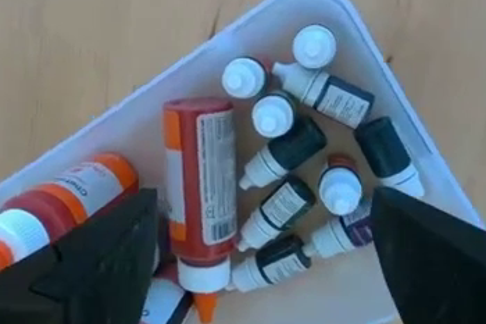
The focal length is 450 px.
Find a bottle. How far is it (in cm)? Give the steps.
Pixel: (333, 96)
Edge pixels: (274, 67), (367, 114)
Apparent size = √((367 − 274)² + (114 − 67)²) = 104 px
True size ≈ 4.8 cm
Distance from the camera = focal length × true size / apparent size = 450 × 4.8 / 104 = 20.8 cm
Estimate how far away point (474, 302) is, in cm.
6.8
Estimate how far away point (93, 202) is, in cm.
21.3
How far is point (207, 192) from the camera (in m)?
0.214
